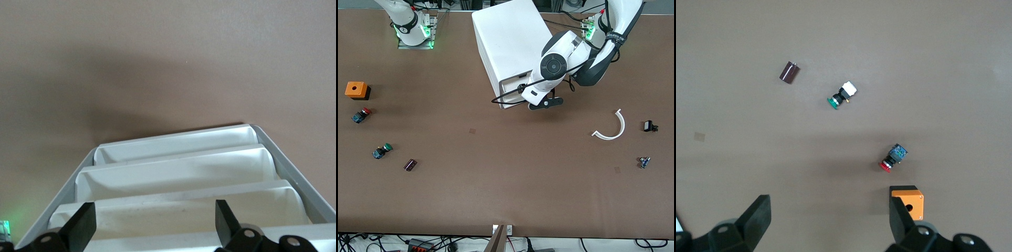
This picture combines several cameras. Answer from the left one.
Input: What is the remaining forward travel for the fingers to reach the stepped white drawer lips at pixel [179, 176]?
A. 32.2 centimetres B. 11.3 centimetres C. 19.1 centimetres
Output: B
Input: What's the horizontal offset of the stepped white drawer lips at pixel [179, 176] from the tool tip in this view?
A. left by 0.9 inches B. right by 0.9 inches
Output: B
